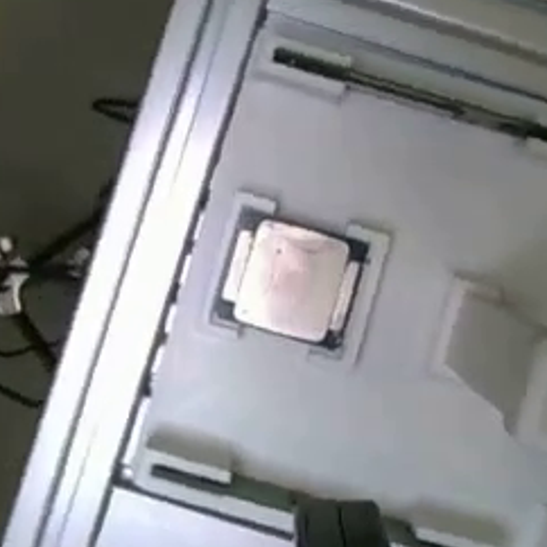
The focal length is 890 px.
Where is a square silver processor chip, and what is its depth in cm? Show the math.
Pixel: (290, 279)
Endpoints: (230, 263), (351, 298)
Size in pixels = √((351 - 230)² + (298 - 263)²) = 126 px
Real size ≈ 4.9 cm
Depth = focal length × real size / size in pixels = 890 × 4.9 / 126 = 34.6 cm
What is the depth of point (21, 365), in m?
1.220
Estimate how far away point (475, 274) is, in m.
0.360
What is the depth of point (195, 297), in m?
0.361
